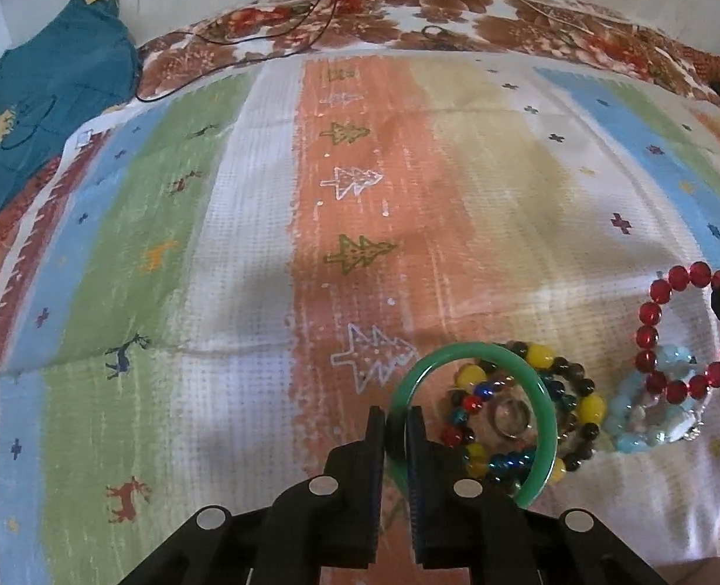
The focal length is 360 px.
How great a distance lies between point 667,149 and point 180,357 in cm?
51.2

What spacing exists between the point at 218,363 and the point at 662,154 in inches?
18.16

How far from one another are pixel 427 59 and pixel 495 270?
13.97 inches

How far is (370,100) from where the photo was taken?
318 mm

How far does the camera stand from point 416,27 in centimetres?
47.1

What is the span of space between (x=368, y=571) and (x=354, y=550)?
8.7cm

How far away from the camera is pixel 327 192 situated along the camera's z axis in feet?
0.792

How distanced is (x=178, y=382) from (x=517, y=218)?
0.224 metres

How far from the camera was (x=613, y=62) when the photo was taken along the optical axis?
443mm

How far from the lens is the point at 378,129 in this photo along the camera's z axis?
0.286 m

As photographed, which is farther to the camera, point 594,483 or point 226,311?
point 226,311

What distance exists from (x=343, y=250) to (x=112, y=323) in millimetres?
158

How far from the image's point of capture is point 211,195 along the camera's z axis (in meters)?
0.251

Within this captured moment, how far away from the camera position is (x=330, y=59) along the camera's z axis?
400mm

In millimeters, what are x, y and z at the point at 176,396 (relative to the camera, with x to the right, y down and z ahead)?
(-96, 50, 162)

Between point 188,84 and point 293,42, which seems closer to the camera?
point 188,84

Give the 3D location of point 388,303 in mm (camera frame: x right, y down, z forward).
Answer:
(15, 5, 189)

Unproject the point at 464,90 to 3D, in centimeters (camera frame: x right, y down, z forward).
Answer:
(10.5, -22.0, 33.1)

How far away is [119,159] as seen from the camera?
12.99 inches

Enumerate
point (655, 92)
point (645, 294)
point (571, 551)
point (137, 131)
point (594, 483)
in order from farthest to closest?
1. point (655, 92)
2. point (137, 131)
3. point (645, 294)
4. point (594, 483)
5. point (571, 551)

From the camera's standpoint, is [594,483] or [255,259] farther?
[255,259]

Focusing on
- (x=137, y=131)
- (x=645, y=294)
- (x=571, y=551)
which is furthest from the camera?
(x=137, y=131)

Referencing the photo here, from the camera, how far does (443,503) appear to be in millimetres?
64
